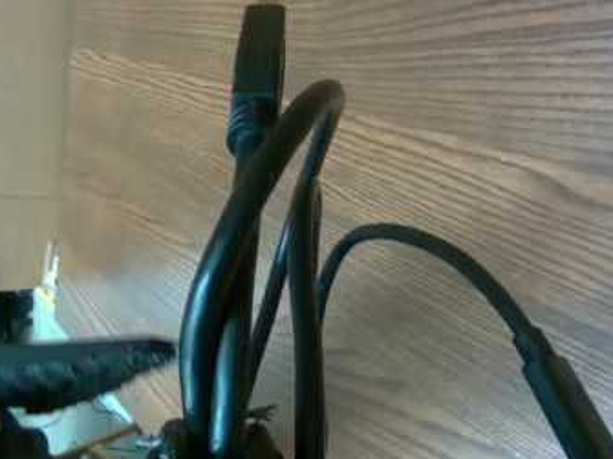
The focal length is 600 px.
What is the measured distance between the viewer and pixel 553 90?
12.82 inches

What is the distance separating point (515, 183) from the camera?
0.34m

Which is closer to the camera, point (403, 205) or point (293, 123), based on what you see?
point (293, 123)

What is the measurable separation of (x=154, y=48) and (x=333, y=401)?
409 millimetres

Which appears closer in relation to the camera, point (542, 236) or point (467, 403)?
point (542, 236)

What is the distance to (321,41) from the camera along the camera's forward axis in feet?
1.46

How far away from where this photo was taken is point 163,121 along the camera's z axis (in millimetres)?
618

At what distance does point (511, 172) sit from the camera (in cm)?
34.4

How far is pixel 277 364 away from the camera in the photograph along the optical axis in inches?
19.63

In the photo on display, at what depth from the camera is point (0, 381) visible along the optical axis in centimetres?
14.3

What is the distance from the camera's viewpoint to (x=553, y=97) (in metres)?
0.33

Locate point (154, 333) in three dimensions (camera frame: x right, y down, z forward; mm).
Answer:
(-173, 118, 658)

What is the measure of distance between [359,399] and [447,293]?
0.371ft

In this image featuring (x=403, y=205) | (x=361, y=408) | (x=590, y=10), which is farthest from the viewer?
(x=361, y=408)

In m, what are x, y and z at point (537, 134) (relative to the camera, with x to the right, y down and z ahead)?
(0.121, -0.051, 0.333)

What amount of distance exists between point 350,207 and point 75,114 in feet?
1.72

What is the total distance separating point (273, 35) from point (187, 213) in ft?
1.64

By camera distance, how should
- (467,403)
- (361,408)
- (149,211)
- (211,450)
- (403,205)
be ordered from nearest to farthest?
(211,450)
(467,403)
(403,205)
(361,408)
(149,211)

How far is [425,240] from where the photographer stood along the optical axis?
0.39m

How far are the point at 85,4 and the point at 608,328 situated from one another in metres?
0.71

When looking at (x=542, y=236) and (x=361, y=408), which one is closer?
(x=542, y=236)

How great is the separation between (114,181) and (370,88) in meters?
0.41

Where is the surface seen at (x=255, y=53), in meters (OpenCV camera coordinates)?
(-0.009, -0.031, 0.105)
